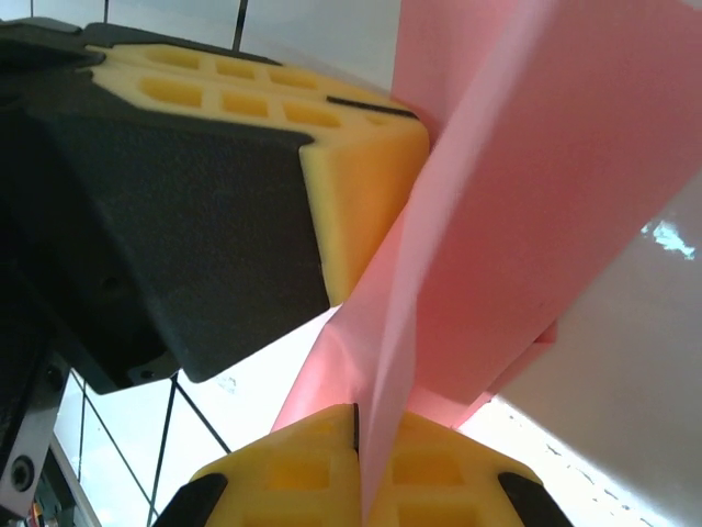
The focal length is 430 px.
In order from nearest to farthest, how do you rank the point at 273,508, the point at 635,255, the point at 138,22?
the point at 273,508
the point at 635,255
the point at 138,22

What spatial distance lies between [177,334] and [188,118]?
0.040 meters

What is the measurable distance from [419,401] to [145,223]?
0.076 meters

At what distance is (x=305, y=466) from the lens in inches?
2.76

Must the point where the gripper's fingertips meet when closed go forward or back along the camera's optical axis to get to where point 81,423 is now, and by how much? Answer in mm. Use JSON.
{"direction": "forward", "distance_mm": 223}

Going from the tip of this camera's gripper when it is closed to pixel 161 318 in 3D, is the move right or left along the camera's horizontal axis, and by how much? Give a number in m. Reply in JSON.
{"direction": "left", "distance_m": 0.036}

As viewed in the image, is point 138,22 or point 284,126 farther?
point 138,22

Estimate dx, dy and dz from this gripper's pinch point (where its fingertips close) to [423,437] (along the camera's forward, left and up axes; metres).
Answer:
(-0.020, -0.010, 0.006)

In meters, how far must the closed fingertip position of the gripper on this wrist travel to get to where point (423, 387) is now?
0.021

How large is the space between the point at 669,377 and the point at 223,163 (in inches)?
3.37

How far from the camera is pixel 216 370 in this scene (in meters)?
0.089

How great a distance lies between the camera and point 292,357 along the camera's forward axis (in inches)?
5.77

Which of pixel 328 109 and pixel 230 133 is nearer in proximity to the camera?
pixel 230 133

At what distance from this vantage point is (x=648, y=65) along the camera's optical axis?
7.4 centimetres

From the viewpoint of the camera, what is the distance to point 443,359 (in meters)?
0.103

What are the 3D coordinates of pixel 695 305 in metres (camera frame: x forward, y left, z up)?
(0.074, -0.059, -0.006)

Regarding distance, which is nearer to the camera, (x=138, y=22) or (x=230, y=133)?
(x=230, y=133)

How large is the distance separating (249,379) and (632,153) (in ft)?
0.459

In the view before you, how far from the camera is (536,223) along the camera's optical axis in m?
0.089

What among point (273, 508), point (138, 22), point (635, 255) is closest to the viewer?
point (273, 508)

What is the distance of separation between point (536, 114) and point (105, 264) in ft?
0.276

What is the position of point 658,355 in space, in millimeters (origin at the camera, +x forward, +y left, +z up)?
(79, -56, -16)

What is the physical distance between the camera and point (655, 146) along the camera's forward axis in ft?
0.251

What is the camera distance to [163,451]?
0.747ft

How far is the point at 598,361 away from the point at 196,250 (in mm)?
79

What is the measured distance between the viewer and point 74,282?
0.245 feet

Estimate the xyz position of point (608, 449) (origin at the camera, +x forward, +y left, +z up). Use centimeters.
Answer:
(8.7, -5.2, -3.7)
